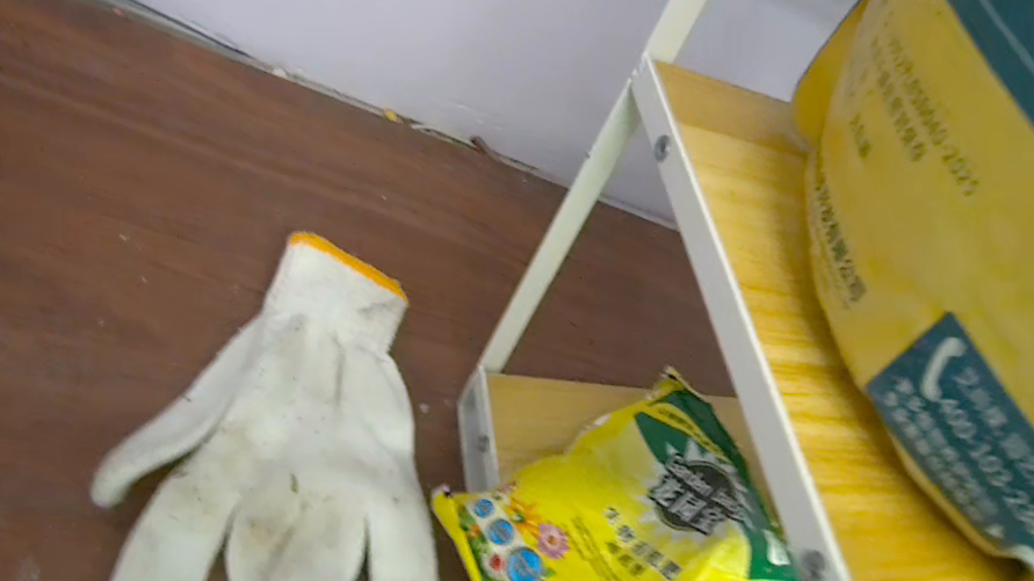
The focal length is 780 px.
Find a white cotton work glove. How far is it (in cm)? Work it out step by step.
Location: (294, 479)
Opposite edges: (93, 481), (412, 453)
Size in the image = sqrt((412 - 93)**2 + (481 - 453)**2) = 320 px
Real size ~ 12.6 cm
Distance from the camera = focal length * real size / size in the image = 780 * 12.6 / 320 = 30.7 cm
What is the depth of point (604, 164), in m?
0.290
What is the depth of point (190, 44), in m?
0.472
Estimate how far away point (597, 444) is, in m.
0.355
